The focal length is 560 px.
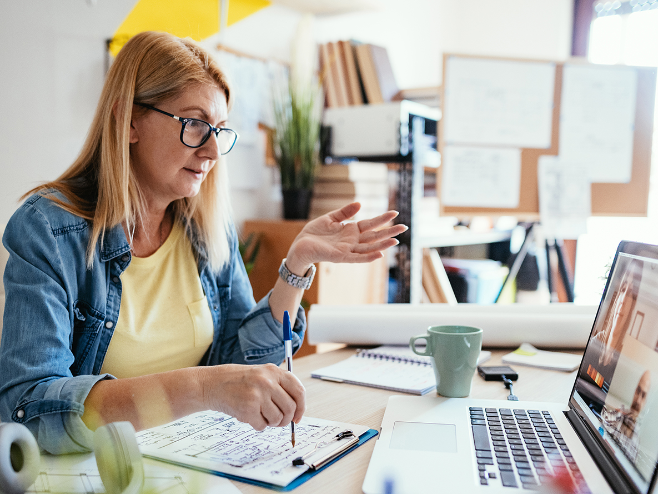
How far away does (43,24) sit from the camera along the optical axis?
5.63ft

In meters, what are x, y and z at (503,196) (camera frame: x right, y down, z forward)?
(0.70, -0.20, 2.27)

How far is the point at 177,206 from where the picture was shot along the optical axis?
3.78 feet

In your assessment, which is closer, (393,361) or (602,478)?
(602,478)

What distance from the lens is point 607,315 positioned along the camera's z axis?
0.73 m

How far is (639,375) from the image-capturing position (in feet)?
1.83

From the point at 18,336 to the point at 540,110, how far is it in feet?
6.89

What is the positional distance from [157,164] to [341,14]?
1.84 metres

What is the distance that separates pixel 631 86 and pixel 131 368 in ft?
7.39

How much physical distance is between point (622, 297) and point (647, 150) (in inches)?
77.0

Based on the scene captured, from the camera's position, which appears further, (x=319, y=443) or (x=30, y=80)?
(x=30, y=80)

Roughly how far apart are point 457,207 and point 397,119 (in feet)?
1.40

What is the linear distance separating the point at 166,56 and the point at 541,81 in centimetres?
176

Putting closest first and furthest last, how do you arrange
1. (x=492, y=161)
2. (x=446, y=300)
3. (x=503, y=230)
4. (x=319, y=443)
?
(x=319, y=443), (x=492, y=161), (x=446, y=300), (x=503, y=230)

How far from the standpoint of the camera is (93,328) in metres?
0.91

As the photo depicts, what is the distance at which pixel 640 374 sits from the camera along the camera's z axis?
1.82 feet

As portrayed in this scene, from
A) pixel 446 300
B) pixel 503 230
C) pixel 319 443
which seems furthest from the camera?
pixel 503 230

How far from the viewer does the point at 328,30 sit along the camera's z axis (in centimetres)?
271

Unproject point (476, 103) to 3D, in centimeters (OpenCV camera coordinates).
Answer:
(58, -57, 223)

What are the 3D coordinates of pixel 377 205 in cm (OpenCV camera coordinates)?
(21, -18, 244)

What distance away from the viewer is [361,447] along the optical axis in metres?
0.67

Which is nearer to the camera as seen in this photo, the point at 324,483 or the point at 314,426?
the point at 324,483

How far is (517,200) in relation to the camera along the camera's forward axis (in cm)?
228
